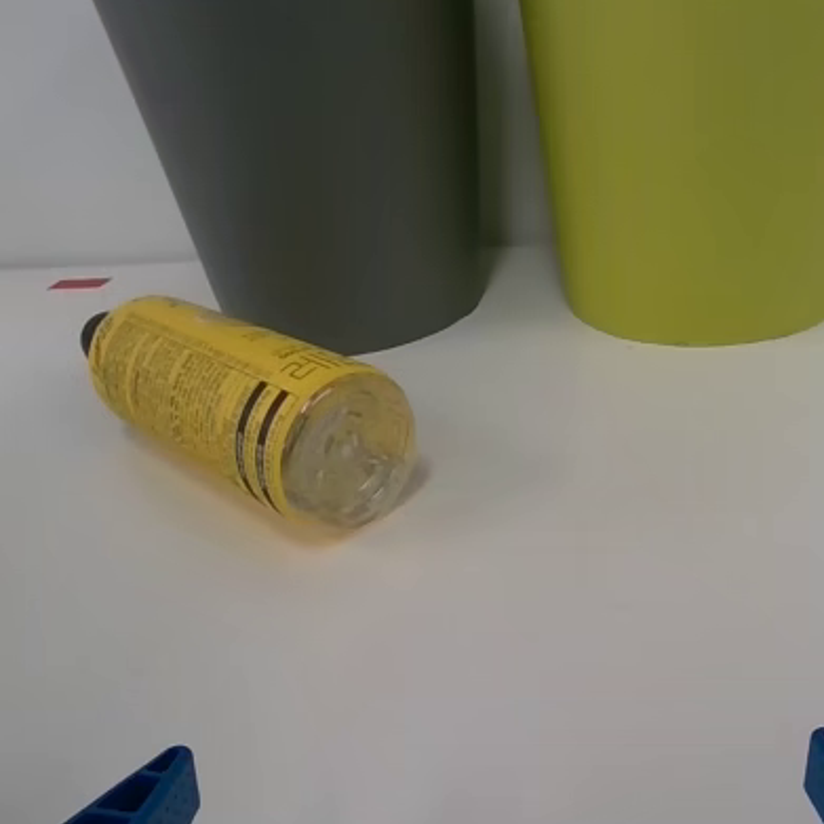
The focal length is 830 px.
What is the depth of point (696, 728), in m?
0.227
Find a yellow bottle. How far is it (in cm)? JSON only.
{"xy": [283, 424], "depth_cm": 27.6}
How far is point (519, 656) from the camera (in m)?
0.256
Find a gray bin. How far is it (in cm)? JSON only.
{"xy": [304, 68], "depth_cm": 36.0}
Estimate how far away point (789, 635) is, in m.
0.252
